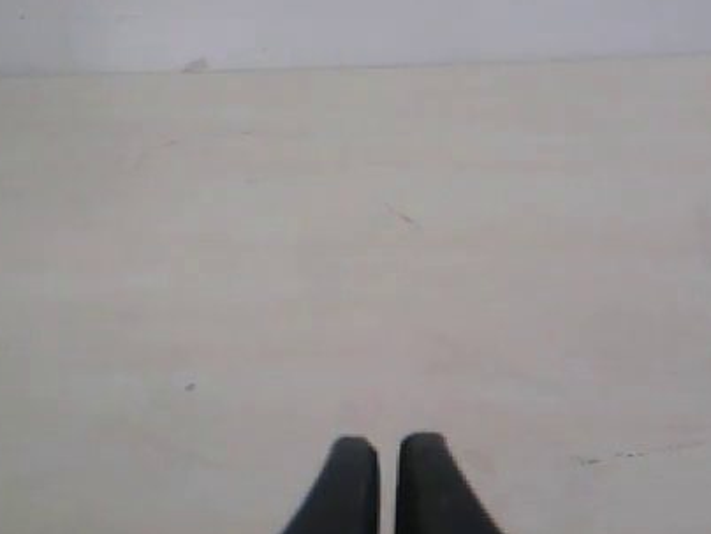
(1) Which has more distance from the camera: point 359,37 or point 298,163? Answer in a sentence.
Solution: It would be point 359,37.
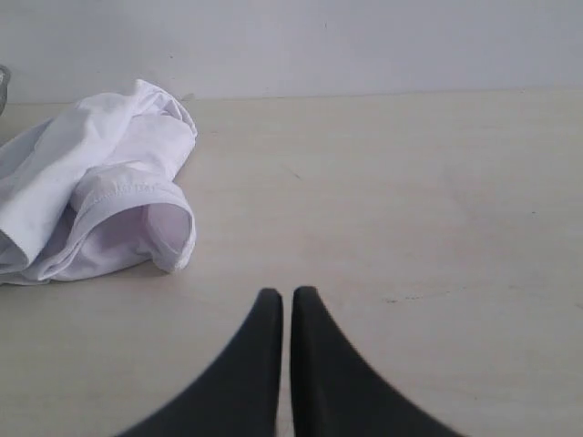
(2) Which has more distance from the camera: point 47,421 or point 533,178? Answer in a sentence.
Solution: It would be point 533,178.
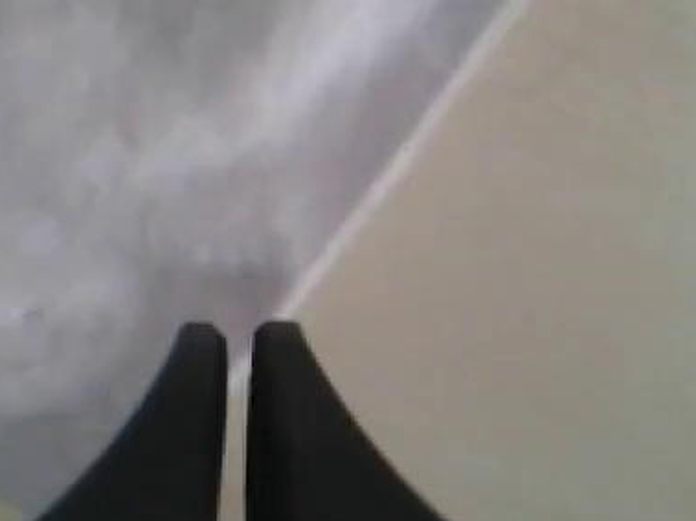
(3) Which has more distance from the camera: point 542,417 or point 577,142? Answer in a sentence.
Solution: It would be point 542,417.
